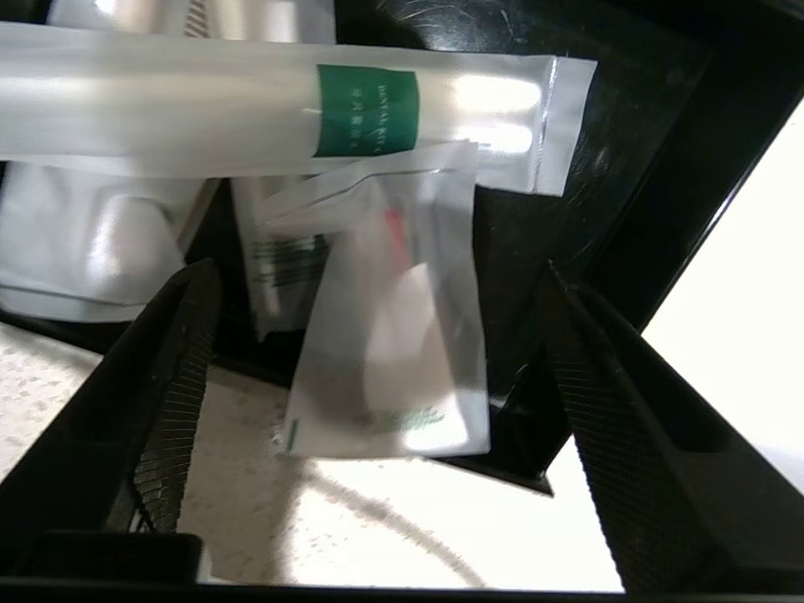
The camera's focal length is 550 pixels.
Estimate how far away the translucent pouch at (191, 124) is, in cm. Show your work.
Physical size ~ 3.3 cm
Endpoints: (188, 176), (196, 39)
Apparent size = sqrt((196 - 188)**2 + (176 - 39)**2) = 137 px
Distance = focal length * physical size / apparent size = 550 * 3.3 / 137 = 13.2 cm
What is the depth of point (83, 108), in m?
0.13
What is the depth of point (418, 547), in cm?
25.2
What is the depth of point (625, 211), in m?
0.18
